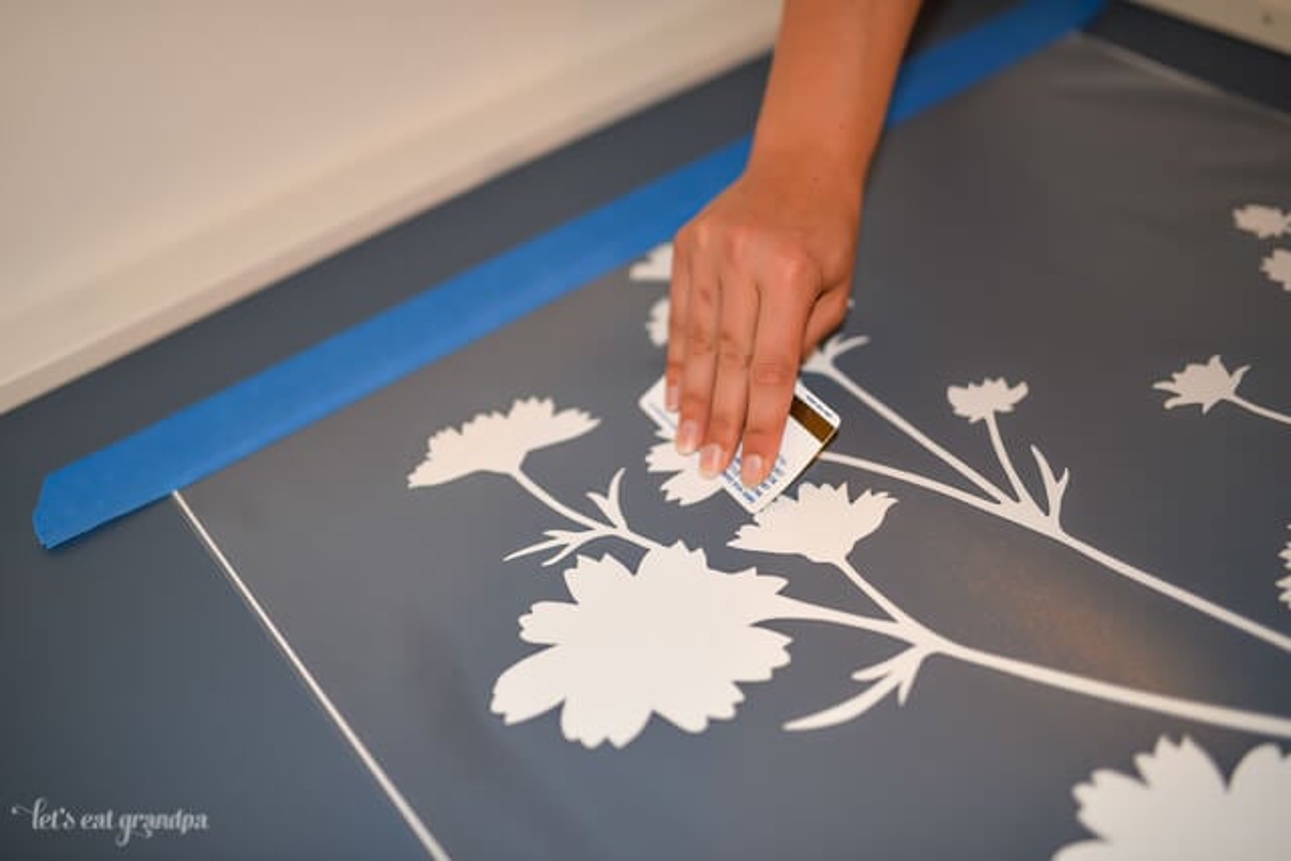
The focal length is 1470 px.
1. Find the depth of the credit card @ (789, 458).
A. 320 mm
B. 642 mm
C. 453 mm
B
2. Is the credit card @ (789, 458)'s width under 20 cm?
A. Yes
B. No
A
